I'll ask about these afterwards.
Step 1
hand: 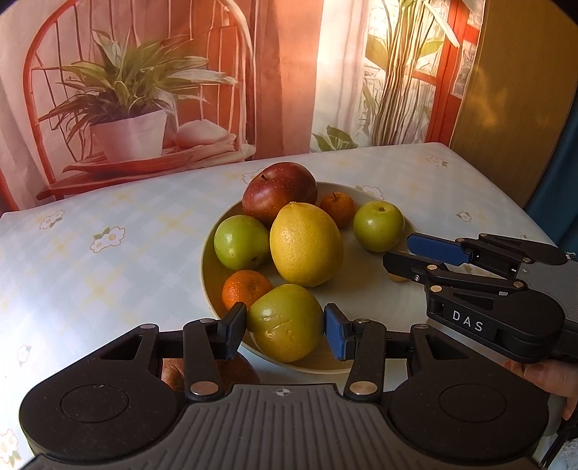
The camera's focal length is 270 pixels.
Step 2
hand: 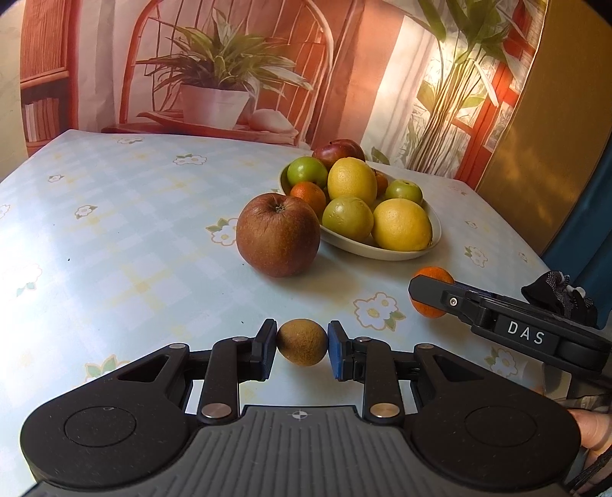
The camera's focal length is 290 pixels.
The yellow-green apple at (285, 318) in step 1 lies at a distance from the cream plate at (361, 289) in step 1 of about 10.6 cm.
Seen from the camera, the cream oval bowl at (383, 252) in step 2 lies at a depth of 24.4 cm.
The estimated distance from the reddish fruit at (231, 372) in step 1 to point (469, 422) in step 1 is 10.7 cm.
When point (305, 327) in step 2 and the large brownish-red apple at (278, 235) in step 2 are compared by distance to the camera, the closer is point (305, 327) in step 2.
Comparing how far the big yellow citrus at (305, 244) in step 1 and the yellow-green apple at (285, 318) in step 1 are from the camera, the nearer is the yellow-green apple.
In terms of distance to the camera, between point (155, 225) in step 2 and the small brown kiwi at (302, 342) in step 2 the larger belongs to point (155, 225) in step 2.
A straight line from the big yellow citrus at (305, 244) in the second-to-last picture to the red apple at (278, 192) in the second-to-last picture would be 5.8 cm long.
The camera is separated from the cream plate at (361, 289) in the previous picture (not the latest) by 21.8 cm.
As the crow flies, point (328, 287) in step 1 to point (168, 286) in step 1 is 13.7 cm.
